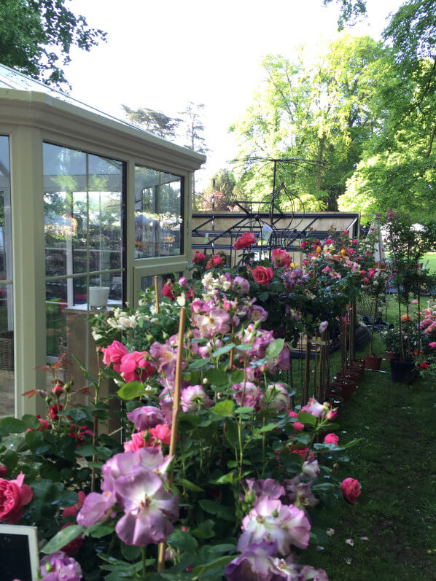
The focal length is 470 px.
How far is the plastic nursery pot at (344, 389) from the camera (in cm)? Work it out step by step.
Endpoints: (329, 387), (356, 387)
Physical size ≈ 32.0 cm
Size in the image = 356 - 329 = 27 px
Depth = focal length · physical size / size in the image = 470 · 32.0 / 27 = 557.0 cm
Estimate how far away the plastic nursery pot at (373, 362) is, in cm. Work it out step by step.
Endpoints: (364, 360), (381, 360)
Physical size ≈ 26.7 cm
Size in the image = 381 - 364 = 17 px
Depth = focal length · physical size / size in the image = 470 · 26.7 / 17 = 738.2 cm
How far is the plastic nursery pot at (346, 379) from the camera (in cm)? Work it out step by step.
Endpoints: (337, 373), (359, 380)
Physical size ≈ 29.0 cm
Size in the image = √((359 - 337)² + (380 - 373)²) = 23 px
Depth = focal length · physical size / size in the image = 470 · 29.0 / 23 = 592.6 cm
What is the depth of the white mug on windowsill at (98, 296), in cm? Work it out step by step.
Endpoints: (98, 286), (98, 308)
Physical size ≈ 12.6 cm
Size in the image = 308 - 286 = 22 px
Depth = focal length · physical size / size in the image = 470 · 12.6 / 22 = 269.2 cm
